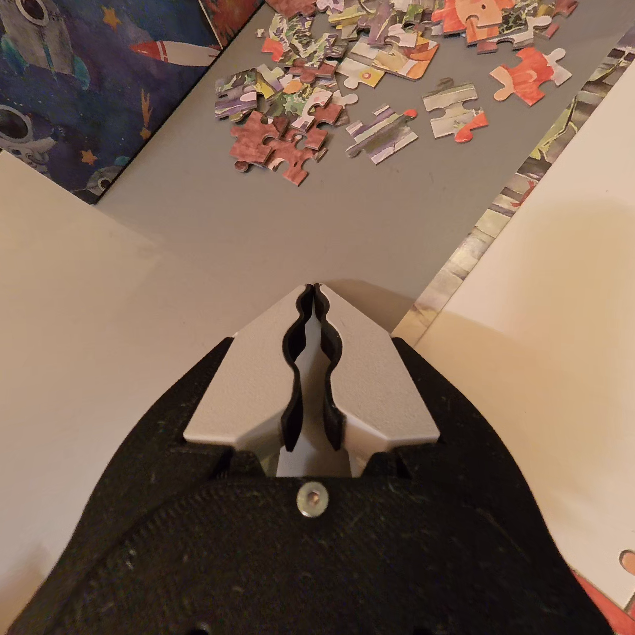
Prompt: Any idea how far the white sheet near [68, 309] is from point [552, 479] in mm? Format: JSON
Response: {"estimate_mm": 281}

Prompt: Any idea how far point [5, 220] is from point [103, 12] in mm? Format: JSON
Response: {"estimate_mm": 153}

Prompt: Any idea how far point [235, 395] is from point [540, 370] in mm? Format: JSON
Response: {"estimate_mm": 143}

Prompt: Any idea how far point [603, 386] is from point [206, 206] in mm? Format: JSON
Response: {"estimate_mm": 237}

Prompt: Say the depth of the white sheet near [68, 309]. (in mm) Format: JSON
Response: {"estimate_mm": 171}

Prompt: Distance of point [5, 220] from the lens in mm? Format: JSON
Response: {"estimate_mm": 193}

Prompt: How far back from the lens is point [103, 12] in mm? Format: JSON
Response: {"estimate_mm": 145}

